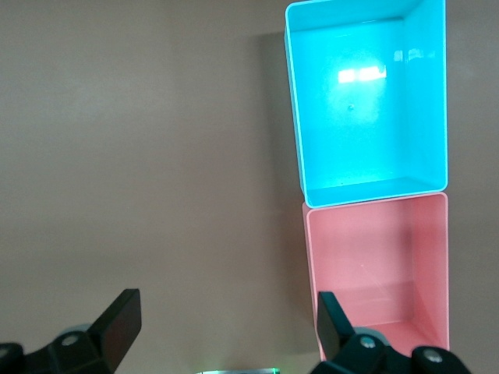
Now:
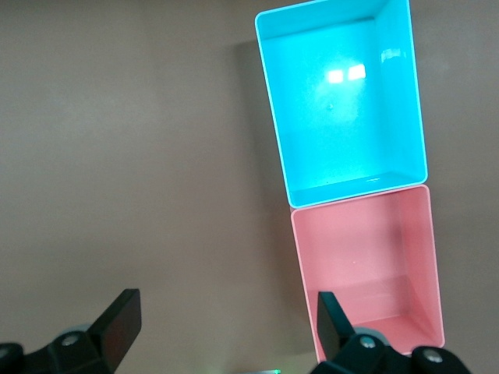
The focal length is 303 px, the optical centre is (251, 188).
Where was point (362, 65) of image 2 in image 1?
[385, 66]
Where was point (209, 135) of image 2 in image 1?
[225, 126]
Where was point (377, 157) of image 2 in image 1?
[394, 160]
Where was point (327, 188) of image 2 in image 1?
[342, 189]
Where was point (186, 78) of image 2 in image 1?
[206, 66]
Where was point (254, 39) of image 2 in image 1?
[279, 31]
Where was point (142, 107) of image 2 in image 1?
[158, 93]
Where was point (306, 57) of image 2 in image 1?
[330, 53]
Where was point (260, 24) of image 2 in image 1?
[290, 15]
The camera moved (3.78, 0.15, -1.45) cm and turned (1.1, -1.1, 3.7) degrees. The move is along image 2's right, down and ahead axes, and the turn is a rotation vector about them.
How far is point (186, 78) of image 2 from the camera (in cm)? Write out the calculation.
Match in image 1: (206, 66)
Lens distortion: small
Without the rotation = (206, 66) rotated by (-1.1, 1.1, -3.7) degrees = (205, 76)
Disparity in x = 205 - 186 = 19 px
Pixels from centre = 205 - 251 = -46 px
Depth = (focal length * move right - pixels from centre * move ahead) / disparity = (303 * 3.78 - (-46) * (-1.45)) / 19 = (1145.34 - 66.7) / 19 = 1078.64 / 19 = 56.8 cm
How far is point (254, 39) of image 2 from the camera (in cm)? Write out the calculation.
Match in image 1: (279, 31)
Lens distortion: small
Without the rotation = (279, 31) rotated by (-1.1, 1.1, -3.7) degrees = (275, 36)
Disparity in x = 275 - 254 = 21 px
Pixels from centre = 275 - 251 = 24 px
Depth = (focal length * move right - pixels from centre * move ahead) / disparity = (303 * 3.78 - 24 * (-1.45)) / 21 = (1145.34 - (-34.8)) / 21 = 1180.14 / 21 = 56.2 cm
